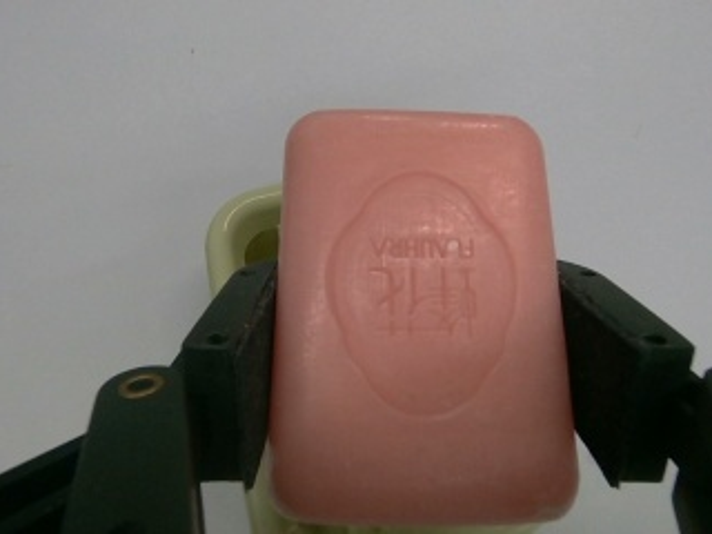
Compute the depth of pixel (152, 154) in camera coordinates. 21.0 cm.
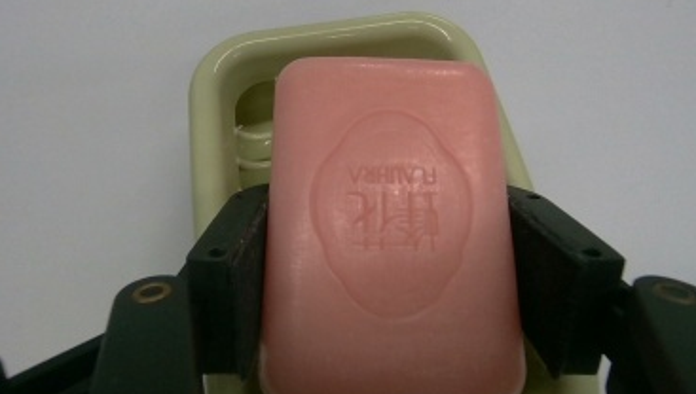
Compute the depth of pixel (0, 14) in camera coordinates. 16.0 cm.
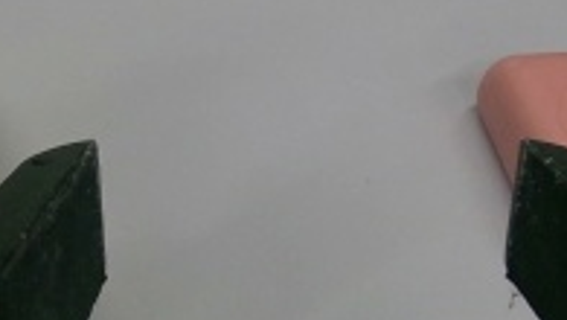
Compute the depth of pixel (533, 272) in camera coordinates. 9.7 cm.
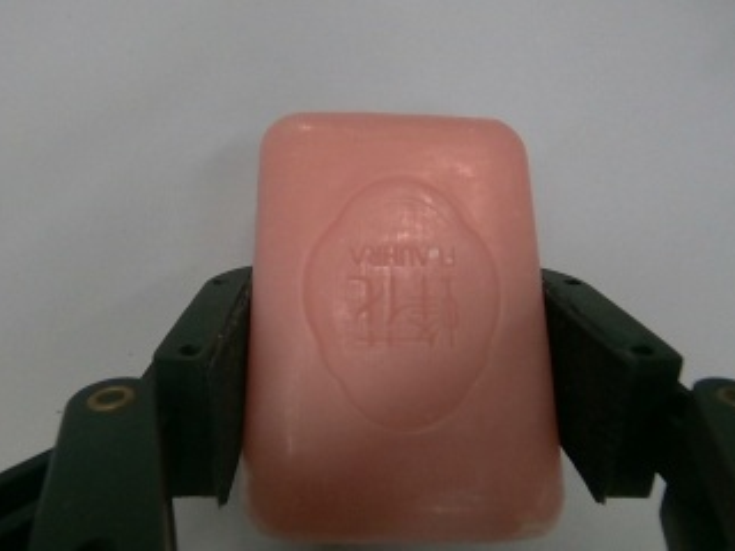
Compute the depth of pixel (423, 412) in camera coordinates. 7.3 cm.
